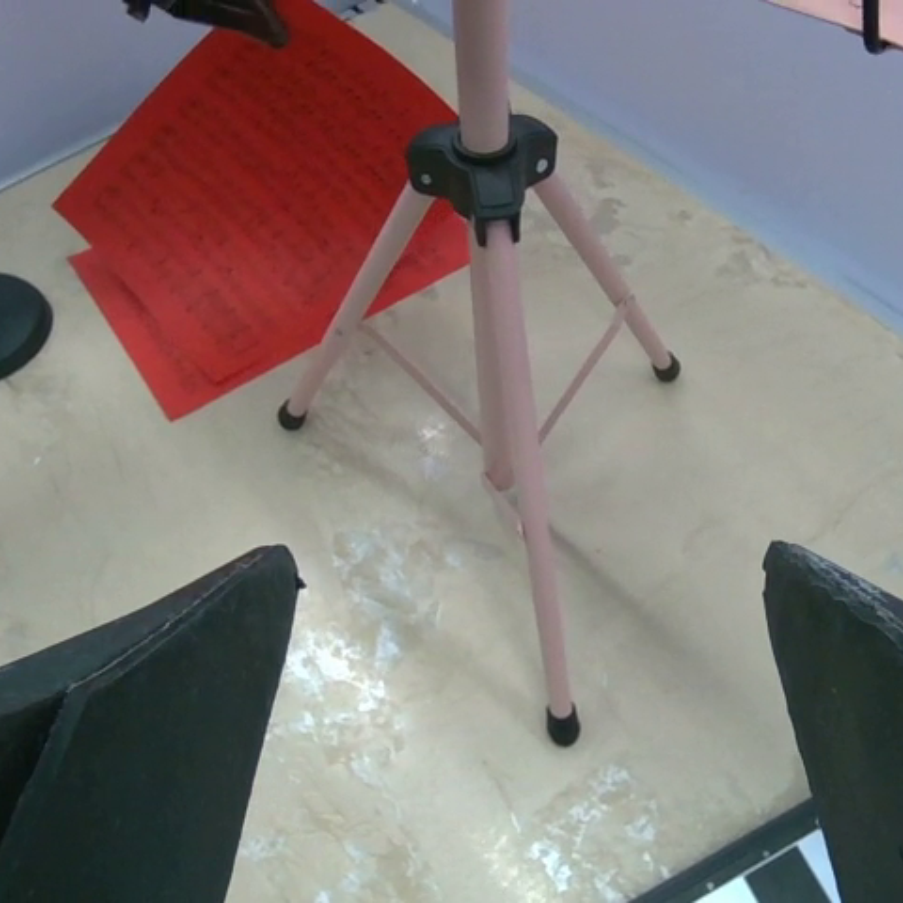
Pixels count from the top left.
forward gap from fingertips along the approach axis to the tripod leg at 414,202	25 cm
the tripod leg at 414,202 lateral side relative to the gripper	left
